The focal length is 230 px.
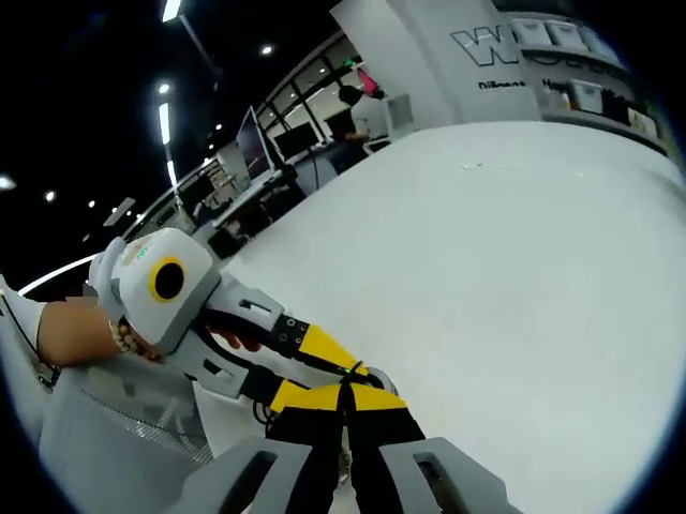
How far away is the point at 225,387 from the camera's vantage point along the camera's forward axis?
11.2cm

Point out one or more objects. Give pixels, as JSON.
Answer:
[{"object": "thin black rubber ring", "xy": [372, 378]}]

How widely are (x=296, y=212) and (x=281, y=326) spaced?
1.621 ft

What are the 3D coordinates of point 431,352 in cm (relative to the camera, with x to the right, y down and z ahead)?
(6.2, 5.9, 14.9)

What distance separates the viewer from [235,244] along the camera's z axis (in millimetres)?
3531

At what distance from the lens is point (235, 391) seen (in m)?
0.112

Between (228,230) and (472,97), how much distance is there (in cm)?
384.8

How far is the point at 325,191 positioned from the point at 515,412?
654 mm

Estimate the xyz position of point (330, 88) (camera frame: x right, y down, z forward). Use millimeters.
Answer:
(-262, -3166, 2946)

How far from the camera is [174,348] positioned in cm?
11.4

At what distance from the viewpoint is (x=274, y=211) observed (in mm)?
2836

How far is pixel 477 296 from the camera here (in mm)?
164

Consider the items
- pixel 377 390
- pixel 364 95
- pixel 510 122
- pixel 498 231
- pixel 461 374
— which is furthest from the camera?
pixel 364 95

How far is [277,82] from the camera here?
298.0 centimetres

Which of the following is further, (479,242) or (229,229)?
(229,229)

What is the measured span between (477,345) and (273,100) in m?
5.206

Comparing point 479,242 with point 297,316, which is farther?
point 297,316

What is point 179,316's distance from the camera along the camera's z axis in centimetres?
11.1
